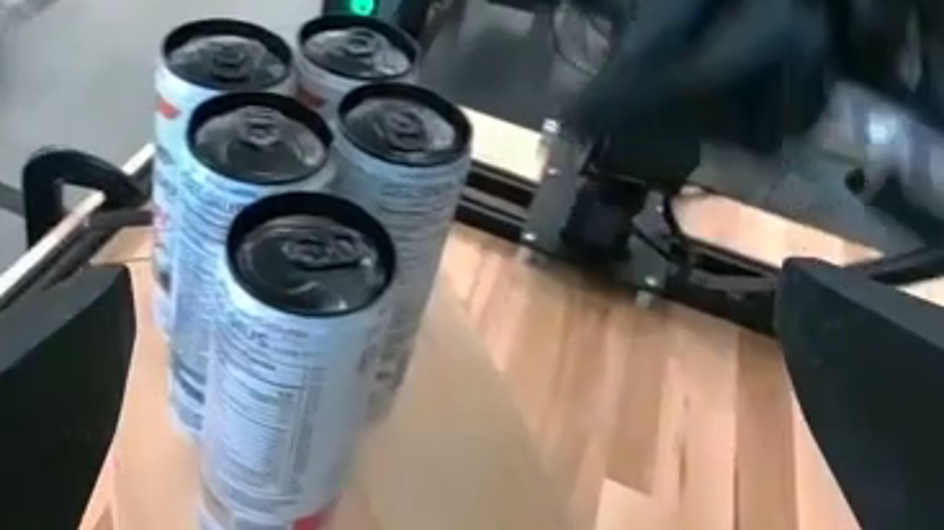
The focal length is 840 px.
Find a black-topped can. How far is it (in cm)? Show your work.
Pixel: (309, 258)
Opposite edges: (211, 370), (364, 401)
Span in the image = √((364 − 211)² + (401 − 370)²) = 156 px
Real span ≈ 5.0 cm
Depth = focal length × real span ÷ span in the image = 840 × 5.0 ÷ 156 = 26.9 cm
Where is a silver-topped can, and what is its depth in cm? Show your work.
Pixel: (356, 50)
Opposite edges: (297, 66), (415, 66)
Span in the image = 415 − 297 = 118 px
Real span ≈ 5.0 cm
Depth = focal length × real span ÷ span in the image = 840 × 5.0 ÷ 118 = 35.6 cm
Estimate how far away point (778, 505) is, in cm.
57.0
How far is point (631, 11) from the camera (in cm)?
34.0
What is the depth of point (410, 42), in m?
0.365
